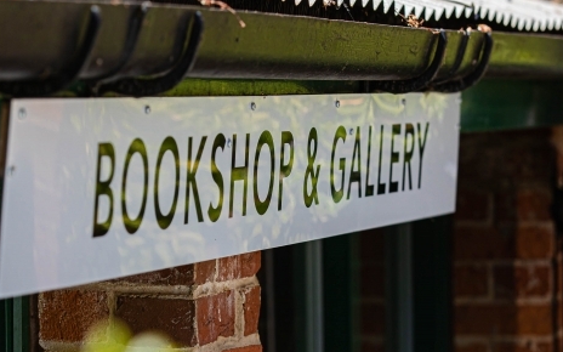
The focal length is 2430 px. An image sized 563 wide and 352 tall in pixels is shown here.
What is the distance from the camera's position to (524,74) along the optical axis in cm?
568

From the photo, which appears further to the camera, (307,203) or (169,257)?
(307,203)

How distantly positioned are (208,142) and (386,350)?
504 centimetres

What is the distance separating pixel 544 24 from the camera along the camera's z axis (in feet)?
19.3

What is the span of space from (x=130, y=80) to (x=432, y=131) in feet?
6.74

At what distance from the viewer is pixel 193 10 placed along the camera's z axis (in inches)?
121

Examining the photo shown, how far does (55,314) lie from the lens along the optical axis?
14.3ft

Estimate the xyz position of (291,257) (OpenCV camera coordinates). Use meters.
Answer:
(0.03, 0.27, 8.11)

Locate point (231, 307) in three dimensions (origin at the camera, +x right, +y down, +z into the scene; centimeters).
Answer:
(-9, 24, 447)

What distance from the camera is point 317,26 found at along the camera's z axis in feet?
12.3

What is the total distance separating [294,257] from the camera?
763 centimetres

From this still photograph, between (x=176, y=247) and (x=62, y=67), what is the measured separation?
0.71 m

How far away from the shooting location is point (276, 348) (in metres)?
9.62

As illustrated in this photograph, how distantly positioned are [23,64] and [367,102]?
1.96 metres

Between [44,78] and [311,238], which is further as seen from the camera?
[311,238]

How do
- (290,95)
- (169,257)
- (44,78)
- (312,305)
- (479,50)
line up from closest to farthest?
(44,78) < (169,257) < (290,95) < (479,50) < (312,305)

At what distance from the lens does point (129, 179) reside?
3209 mm

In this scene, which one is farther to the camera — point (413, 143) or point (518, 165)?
point (518, 165)

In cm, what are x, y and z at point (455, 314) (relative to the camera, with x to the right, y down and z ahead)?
(58, 46, 808)

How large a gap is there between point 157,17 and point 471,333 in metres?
5.19

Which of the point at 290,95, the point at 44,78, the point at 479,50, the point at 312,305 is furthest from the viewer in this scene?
the point at 312,305

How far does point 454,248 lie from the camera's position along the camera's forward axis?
26.4 feet

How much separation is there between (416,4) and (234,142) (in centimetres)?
100
